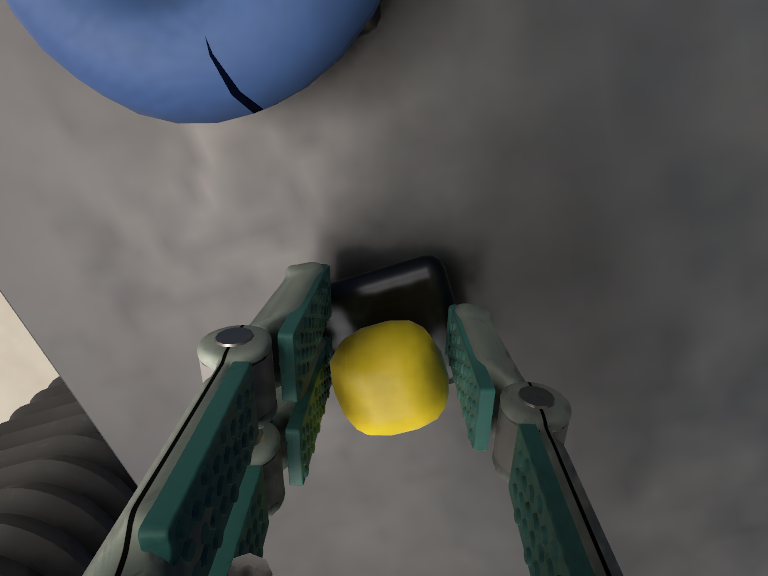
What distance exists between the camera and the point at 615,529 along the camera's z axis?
0.681 ft

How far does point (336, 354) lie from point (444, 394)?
33 mm

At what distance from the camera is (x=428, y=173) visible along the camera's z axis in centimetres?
14.7

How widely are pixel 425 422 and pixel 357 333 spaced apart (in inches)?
1.26

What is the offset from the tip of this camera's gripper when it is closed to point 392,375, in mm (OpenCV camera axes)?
(1, 4, -13)

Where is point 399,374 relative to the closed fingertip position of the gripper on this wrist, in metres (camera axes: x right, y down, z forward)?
(0.003, 0.003, -0.013)

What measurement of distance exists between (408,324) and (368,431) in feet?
0.109

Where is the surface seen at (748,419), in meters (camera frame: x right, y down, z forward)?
(0.150, 0.054, 0.182)

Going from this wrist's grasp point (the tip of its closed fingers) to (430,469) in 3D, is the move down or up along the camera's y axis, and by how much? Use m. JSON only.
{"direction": "down", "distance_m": 0.061}

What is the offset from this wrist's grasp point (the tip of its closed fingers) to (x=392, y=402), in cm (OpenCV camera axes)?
(0.1, 1.1, -1.1)

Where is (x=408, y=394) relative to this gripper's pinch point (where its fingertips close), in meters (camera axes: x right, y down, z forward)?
(0.005, 0.009, -0.012)

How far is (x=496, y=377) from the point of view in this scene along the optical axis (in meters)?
0.107

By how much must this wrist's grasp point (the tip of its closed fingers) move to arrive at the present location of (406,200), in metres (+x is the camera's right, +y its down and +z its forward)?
(0.006, -0.050, 0.020)

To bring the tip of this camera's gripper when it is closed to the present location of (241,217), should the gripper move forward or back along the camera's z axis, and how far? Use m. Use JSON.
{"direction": "forward", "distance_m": 0.023}

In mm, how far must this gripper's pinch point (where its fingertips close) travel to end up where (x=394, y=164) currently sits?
63

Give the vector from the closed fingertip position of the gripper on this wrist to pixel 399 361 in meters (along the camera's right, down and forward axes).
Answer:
(0.003, 0.000, -0.013)

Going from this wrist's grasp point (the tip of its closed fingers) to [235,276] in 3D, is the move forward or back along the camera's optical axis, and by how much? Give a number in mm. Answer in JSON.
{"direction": "forward", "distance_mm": 32}

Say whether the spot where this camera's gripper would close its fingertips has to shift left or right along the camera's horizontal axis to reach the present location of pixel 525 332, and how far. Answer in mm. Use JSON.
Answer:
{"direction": "right", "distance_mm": 53}

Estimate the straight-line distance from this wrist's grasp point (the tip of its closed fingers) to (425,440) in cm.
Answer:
7.6

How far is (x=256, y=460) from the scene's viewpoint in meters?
0.096
